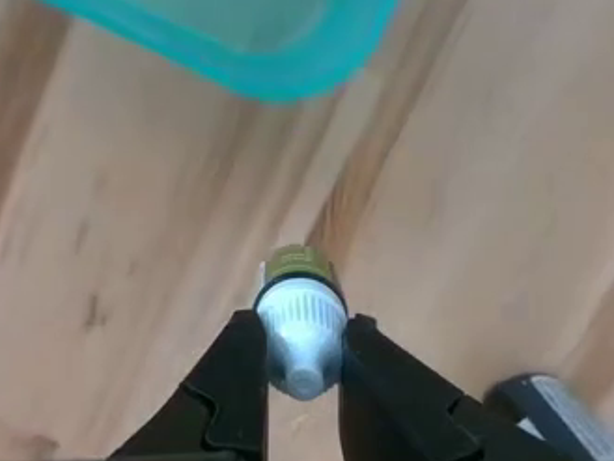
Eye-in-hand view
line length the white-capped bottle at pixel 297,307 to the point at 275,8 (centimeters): 10.0
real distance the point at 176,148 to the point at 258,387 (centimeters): 11.5
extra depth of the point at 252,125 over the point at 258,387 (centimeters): 10.1
